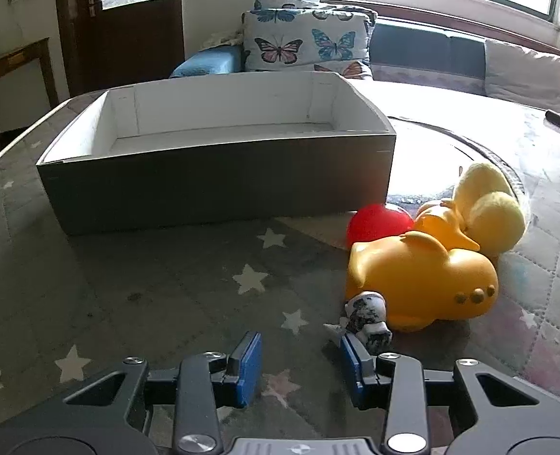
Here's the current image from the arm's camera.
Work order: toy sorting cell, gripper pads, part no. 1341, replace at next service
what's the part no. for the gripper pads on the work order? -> The part number for the gripper pads is 1341.
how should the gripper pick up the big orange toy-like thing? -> Close gently around its rounded body, and watch for the other items crowded up against it.
Let me know whether the box located at (x=222, y=184) is farther from the camera than 100 millimeters. -> Yes.
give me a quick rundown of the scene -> A gripper is over a dark, star-patterned surface with an open box on the left and a cluster of orange, yellow and red toy-like objects on the right. A butterfly-print pillow and blue upholstered seating are visible in the background.
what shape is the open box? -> It's a rectangular box with low, straight sides.
What's the z-distance of the spot located at (x=106, y=281) from the camera in mm? -> 233 millimeters.
farther from camera: the spot located at (x=420, y=281) or the red ball located at (x=371, y=223)? -> The red ball.
